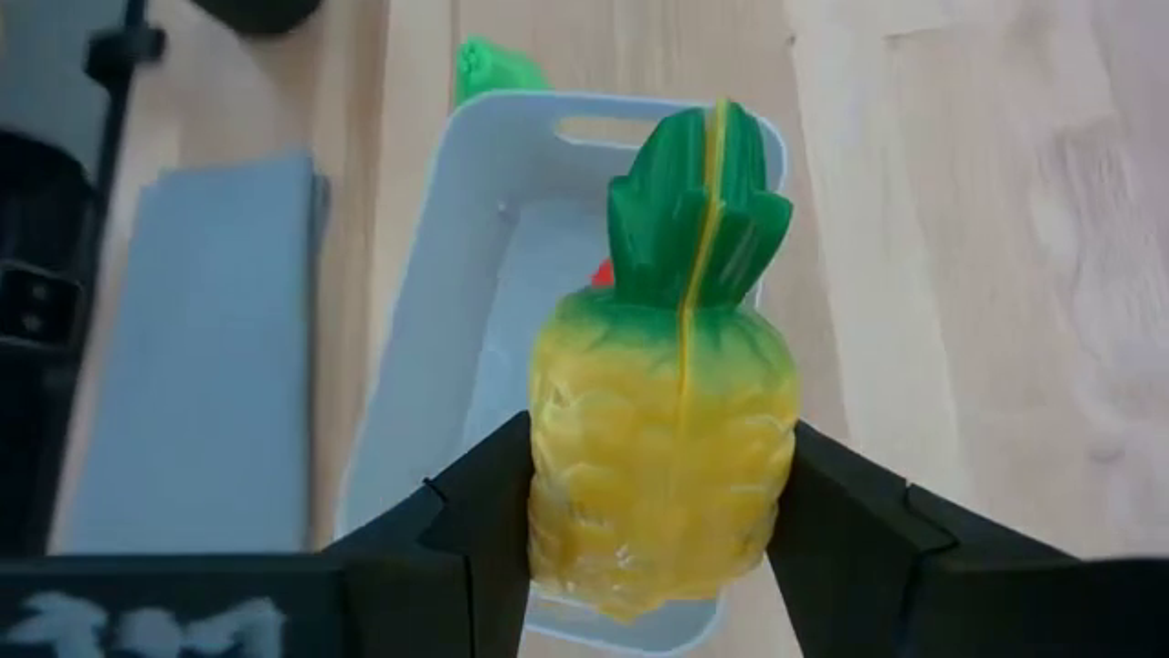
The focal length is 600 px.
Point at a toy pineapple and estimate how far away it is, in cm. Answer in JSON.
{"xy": [663, 390], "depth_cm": 7.7}
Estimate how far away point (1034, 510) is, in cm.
23.5
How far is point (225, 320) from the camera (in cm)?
30.9
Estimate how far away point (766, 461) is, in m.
0.081
